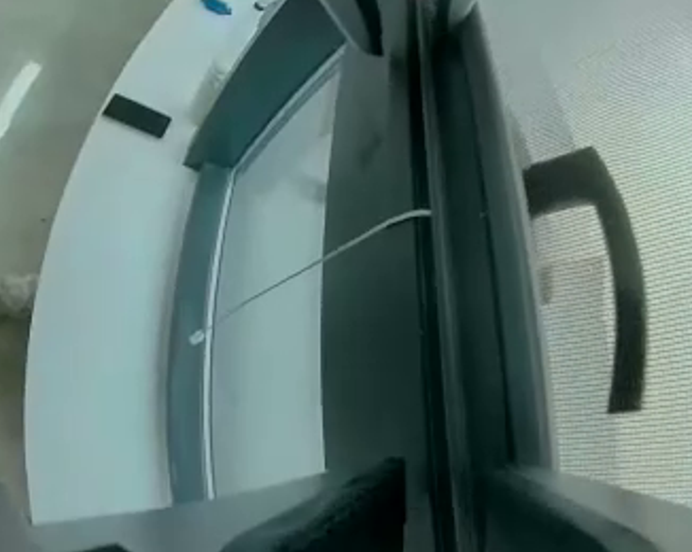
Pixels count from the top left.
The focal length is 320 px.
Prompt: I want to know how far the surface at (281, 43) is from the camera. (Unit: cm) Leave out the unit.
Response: 49.6

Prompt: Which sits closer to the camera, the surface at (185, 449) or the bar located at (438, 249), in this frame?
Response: bar located at (438, 249)

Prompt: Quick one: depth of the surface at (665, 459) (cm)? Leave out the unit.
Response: 8.2

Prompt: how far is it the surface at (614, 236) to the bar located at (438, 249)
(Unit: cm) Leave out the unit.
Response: 9.4

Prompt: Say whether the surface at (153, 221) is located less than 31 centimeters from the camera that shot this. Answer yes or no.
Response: No.

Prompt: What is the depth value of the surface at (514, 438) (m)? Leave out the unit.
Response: 0.091

